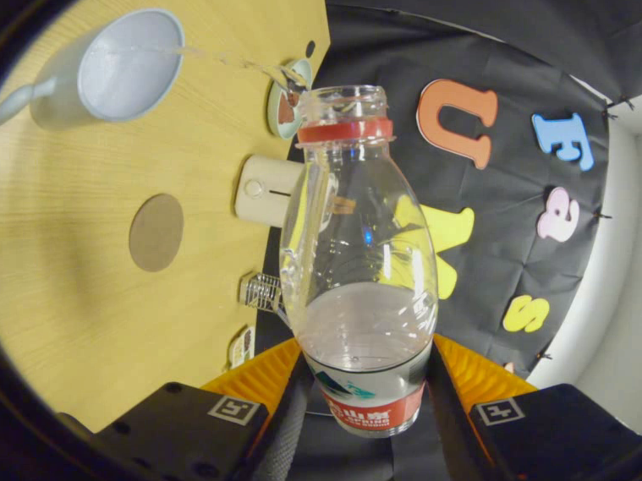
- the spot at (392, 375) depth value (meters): 0.099
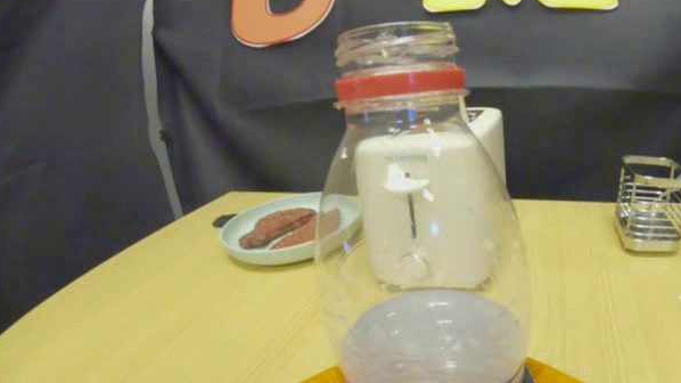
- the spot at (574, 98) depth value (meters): 0.503
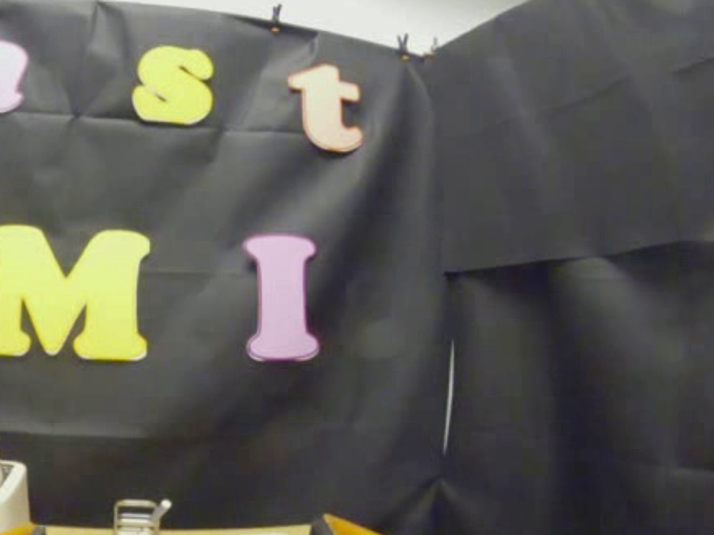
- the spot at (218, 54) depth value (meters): 1.295
